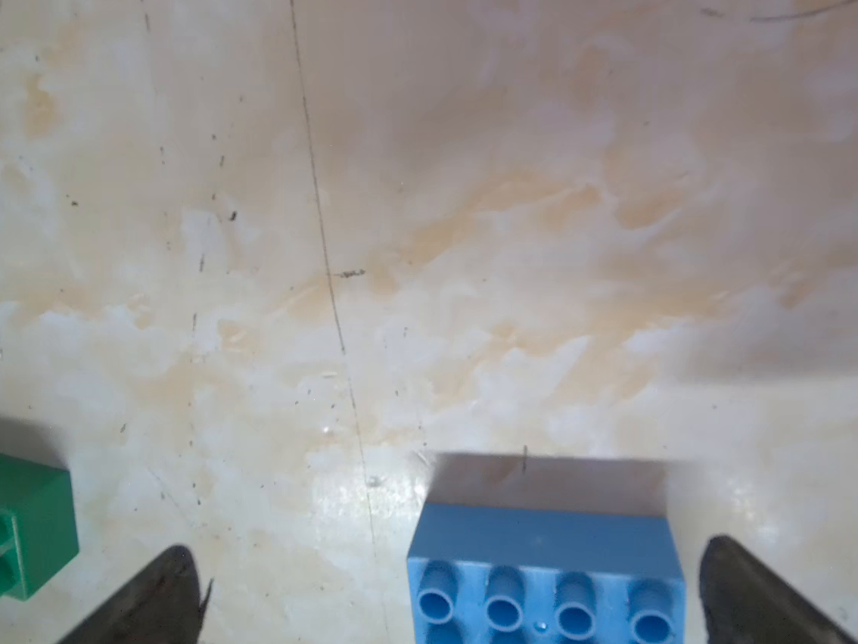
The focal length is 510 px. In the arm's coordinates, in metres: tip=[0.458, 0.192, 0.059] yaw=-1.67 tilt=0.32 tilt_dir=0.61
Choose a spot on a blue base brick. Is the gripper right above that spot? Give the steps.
Blue base brick: pixel (548, 597)
Spot straight below the gripper: (484, 449)
Gap right in the picture ≈ 0.018 m
Gap up in the picture ≈ -0.021 m
Picture right, in the arm's axes = (cos(yaw), sin(yaw)) = (cos(-1.67), sin(-1.67)) = (-0.099, -0.995)
Picture up, in the arm's axes = (-sin(yaw), cos(yaw)) = (0.995, -0.099)
Move = gap right · picture right + gap up · picture up = 0.018 · (-0.099, -0.995) + (-0.021) · (0.995, -0.099) = (-0.023, -0.016) m
Goal = tip + move = (0.458, 0.192) + (-0.023, -0.016) = (0.435, 0.176) m
Distance to move = √((-0.023)² + (-0.016)²) = 0.028 m
Lined up (within 0.02 m)? 0.028 ≥ 0.02, so no
